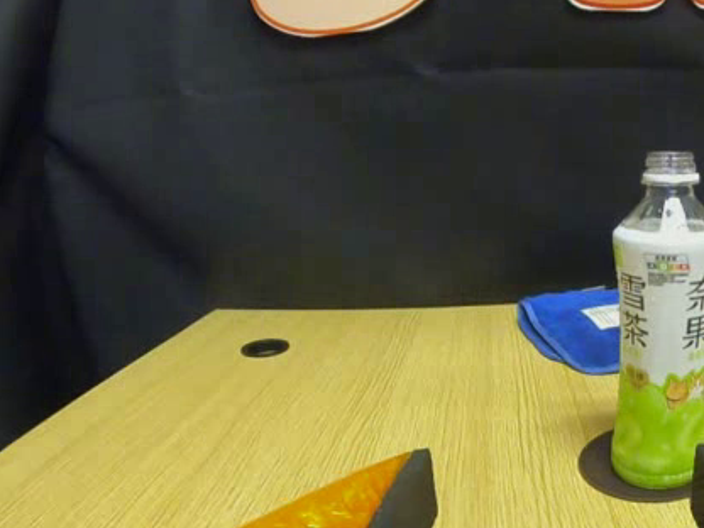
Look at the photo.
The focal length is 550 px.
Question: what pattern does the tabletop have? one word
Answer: Woodgrain

Question: How far away does the spot at pixel 347,451 sit from the point where this was shot, in inches?
Answer: 15.2 inches.

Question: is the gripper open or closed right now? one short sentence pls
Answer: The gripper is open.

Question: What is the depth value of the dark round coaster at 601,466, in inches?
Answer: 12.2 inches.

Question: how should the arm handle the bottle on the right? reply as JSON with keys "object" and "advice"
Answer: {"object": "bottle", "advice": "No cap on it, so grip the body gently and keep it upright in case there's liquid inside."}

